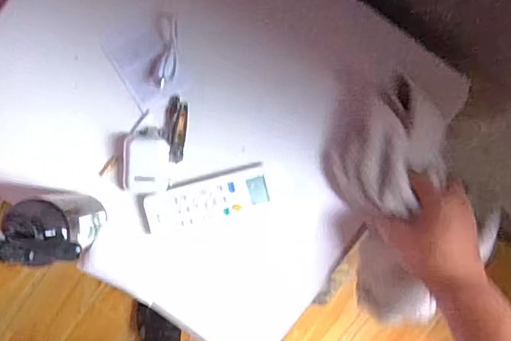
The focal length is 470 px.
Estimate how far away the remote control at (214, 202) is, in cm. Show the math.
Edges: (144, 217), (267, 183)
Physical size across the line of sight ≈ 12.9 cm
Size in the image = √((267 − 144)² + (217 − 183)²) = 128 px
Distance from the camera = focal length × physical size / size in the image = 470 × 12.9 / 128 = 47.4 cm
